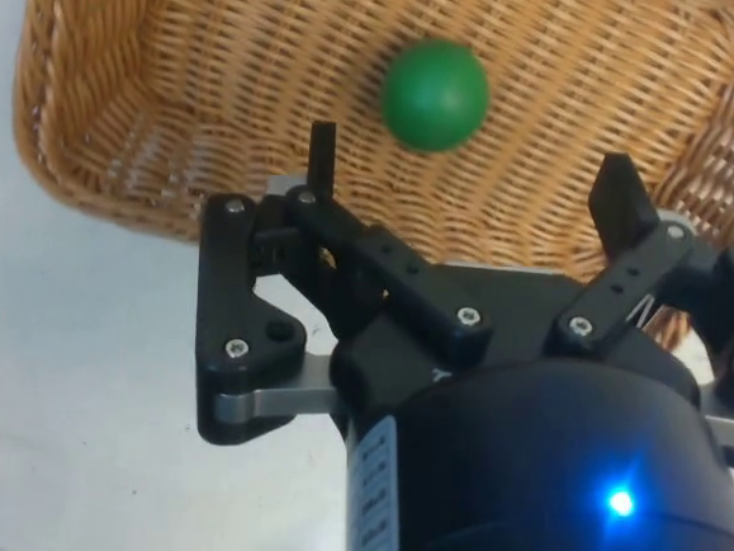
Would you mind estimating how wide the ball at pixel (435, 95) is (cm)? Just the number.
4.3
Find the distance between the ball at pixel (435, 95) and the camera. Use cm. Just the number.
29.5
